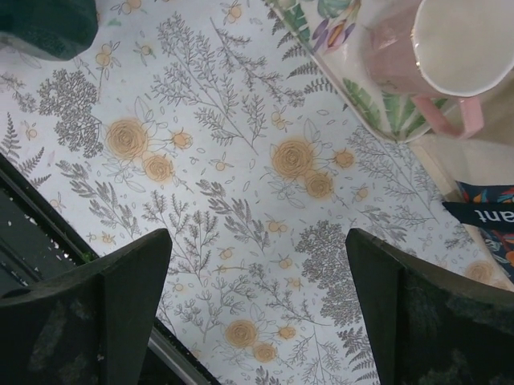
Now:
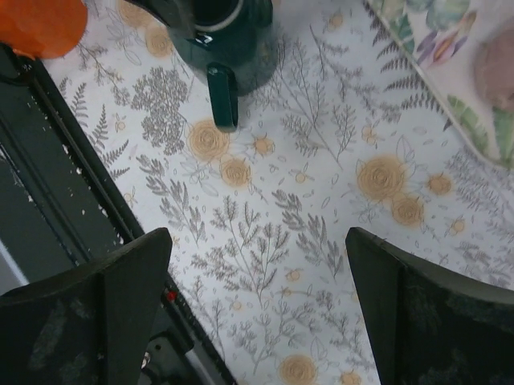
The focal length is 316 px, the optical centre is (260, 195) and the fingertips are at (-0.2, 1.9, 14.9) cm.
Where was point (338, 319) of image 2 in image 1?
[270, 285]
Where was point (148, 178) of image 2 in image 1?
[72, 182]
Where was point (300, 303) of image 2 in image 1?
[236, 277]
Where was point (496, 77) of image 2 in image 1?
[382, 58]
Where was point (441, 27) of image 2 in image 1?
[331, 15]
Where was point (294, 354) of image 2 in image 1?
[236, 319]
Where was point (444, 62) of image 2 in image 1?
[337, 47]
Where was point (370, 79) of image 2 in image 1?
[273, 67]
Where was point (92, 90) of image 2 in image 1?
out of view
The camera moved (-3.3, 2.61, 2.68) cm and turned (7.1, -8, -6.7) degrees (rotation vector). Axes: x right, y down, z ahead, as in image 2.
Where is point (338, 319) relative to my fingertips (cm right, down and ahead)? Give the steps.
In image 1: (270, 285)
Lens distortion: small
Without the rotation = (270, 285) rotated by (-7.1, 8, 6.7) degrees = (302, 334)
Parallax in x = 302 - 338 = -36 px
Pixels from centre = 302 - 260 = 42 px
Depth = (focal length * move right - pixels from centre * move ahead) / parallax = (316 * (-3.3) - 42 * 2.68) / (-36) = (-1042.8 - 112.56) / (-36) = -1155.36 / (-36) = 32.1 cm
Right of the camera ~ 8.1 cm
Down from the camera ~ 12.7 cm
From the fingertips = (right, down, depth) - fingertips = (8.1, 12.7, 32.1) - (-0.2, 1.9, 14.9) = (8.3, 10.8, 17.2) cm
If I closed now, would that point be between the fingertips? no
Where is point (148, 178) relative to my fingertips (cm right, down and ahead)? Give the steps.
In image 1: (72, 182)
Lens distortion: small
Without the rotation = (72, 182) rotated by (-7.1, 8, 6.7) degrees = (128, 203)
Parallax in y = 203 - 178 = 25 px
Pixels from centre = 203 - 195 = 8 px
Depth = (focal length * move down - pixels from centre * move ahead) / parallax = (316 * 2.61 - 8 * 2.68) / 25 = (824.76 - 21.44) / 25 = 803.32 / 25 = 32.1 cm
Right of the camera = (x - centre x) * depth / focal length = (148 - 260) * 32.1 / 316 = -11.4 cm
Down from the camera = (y - centre y) * depth / focal length = (178 - 195) * 32.1 / 316 = -1.7 cm
From the fingertips = (right, down, depth) - fingertips = (-11.4, -1.7, 32.1) - (-0.2, 1.9, 14.9) = (-11.2, -3.6, 17.2) cm
If I closed now, would that point be between the fingertips? no
